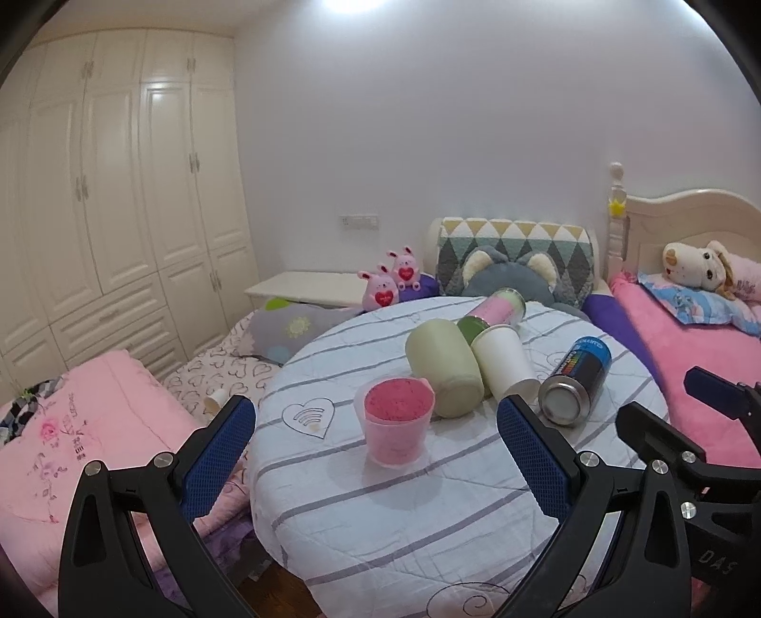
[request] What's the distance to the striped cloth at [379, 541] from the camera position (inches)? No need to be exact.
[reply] Somewhere near 7 inches.
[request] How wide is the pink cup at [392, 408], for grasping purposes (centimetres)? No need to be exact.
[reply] 6 centimetres or so.
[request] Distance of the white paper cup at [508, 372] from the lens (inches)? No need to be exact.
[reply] I'd say 11 inches.
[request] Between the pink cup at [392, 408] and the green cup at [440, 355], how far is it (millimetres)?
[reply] The distance is about 95 millimetres.
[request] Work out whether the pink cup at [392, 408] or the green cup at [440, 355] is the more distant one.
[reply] It's the green cup.
